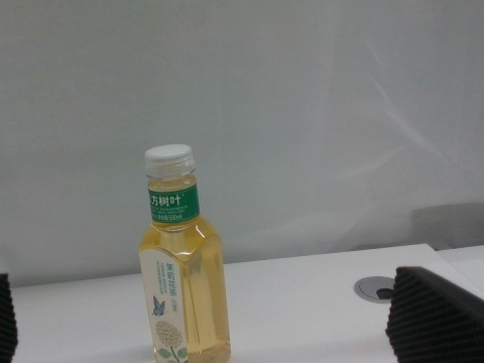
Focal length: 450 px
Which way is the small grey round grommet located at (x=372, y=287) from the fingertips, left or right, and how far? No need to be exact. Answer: Right by 8 inches.
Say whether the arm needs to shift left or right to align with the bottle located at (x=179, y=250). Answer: Left.
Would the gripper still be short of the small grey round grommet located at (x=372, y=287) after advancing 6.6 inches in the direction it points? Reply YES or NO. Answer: YES.
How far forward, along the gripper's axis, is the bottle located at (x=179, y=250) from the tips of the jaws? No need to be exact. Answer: 8 inches.
